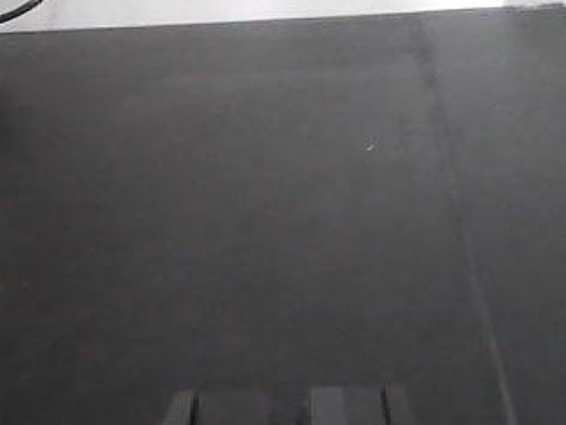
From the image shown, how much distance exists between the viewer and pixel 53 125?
69.2 cm

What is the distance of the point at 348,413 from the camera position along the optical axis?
0.105 metres

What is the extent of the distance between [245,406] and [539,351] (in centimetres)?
31.5

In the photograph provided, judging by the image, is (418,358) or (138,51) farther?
(138,51)

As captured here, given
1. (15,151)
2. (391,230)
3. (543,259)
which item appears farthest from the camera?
(15,151)

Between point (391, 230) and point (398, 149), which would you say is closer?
point (391, 230)

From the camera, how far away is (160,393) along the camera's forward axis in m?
0.392

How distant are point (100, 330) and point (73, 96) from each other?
35.4 cm

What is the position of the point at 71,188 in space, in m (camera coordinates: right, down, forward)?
(-0.139, -0.015, 0.587)

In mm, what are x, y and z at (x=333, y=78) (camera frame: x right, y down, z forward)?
(42, -110, 735)

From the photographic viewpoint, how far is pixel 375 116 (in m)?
0.656

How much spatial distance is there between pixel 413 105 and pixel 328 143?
0.090 metres

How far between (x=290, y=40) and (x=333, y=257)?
39.7cm

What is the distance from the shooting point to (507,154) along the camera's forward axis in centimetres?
58.0

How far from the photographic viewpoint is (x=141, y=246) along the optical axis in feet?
1.676

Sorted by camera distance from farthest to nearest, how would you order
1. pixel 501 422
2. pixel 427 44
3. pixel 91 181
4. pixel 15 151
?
pixel 427 44 > pixel 15 151 > pixel 91 181 > pixel 501 422

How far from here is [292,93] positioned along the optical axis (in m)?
0.716

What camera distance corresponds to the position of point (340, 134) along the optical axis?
0.633 metres

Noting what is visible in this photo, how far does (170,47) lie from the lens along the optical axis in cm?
84.4

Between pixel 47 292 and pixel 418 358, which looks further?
pixel 47 292

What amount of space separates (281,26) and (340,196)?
0.375 meters

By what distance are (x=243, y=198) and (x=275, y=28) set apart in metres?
0.361

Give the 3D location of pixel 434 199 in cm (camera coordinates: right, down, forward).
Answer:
(9.1, -0.8, 53.2)
